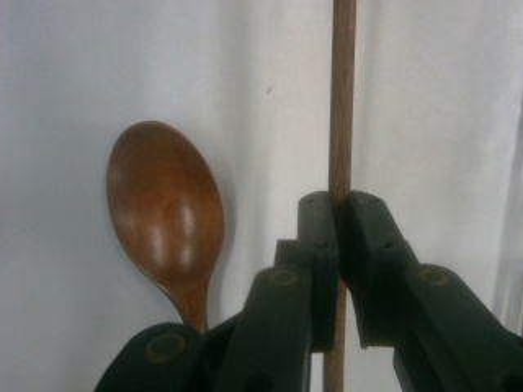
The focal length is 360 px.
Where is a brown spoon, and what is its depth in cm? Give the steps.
Pixel: (164, 198)
Edges: (121, 243), (220, 210)
Span in pixels = √((220 − 121)² + (243 − 210)²) = 104 px
Physical span ≈ 3.9 cm
Distance = focal length × physical span / span in pixels = 360 × 3.9 / 104 = 13.5 cm
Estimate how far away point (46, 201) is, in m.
0.14
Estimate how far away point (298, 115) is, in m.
0.16
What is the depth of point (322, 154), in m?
0.17
